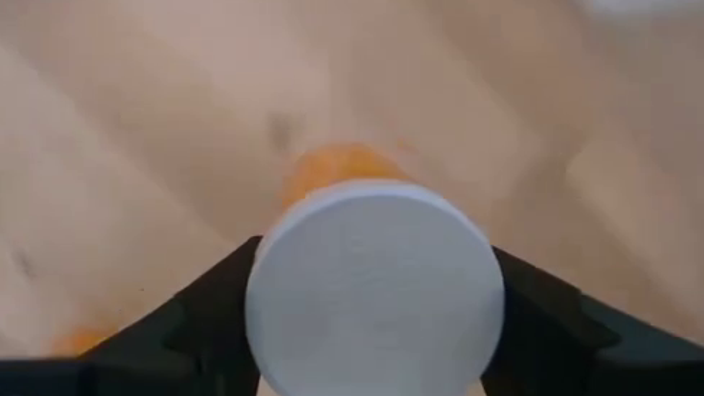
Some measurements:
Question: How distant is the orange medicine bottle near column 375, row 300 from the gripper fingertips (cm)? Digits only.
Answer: 3.2

